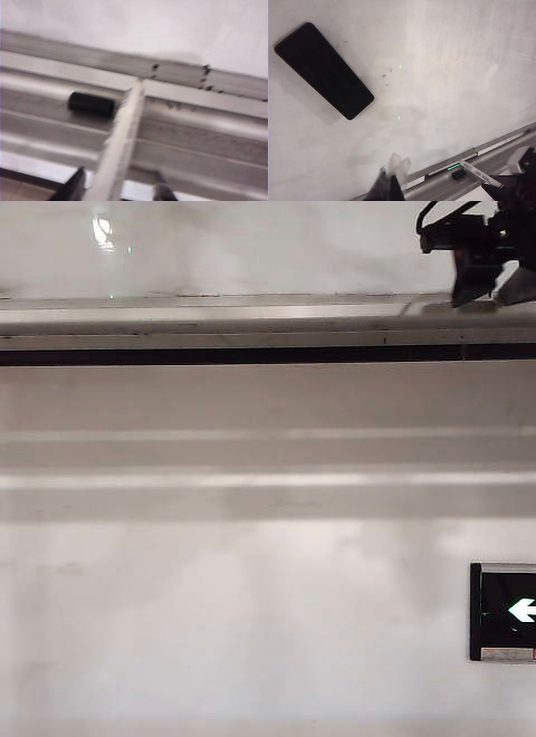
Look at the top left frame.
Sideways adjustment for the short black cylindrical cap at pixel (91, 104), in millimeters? left: 25 mm
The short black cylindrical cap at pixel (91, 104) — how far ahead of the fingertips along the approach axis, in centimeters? 5.4 cm
